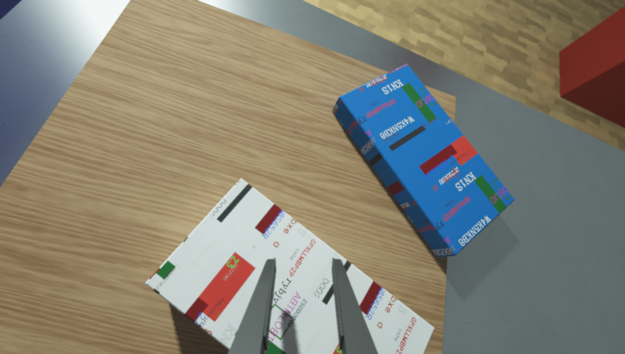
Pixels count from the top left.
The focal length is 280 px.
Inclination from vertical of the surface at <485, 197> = 90 deg
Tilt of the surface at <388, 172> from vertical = 0 deg
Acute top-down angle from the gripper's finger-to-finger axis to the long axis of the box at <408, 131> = 55 deg
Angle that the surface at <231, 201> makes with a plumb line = 90 deg
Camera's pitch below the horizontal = 67 deg
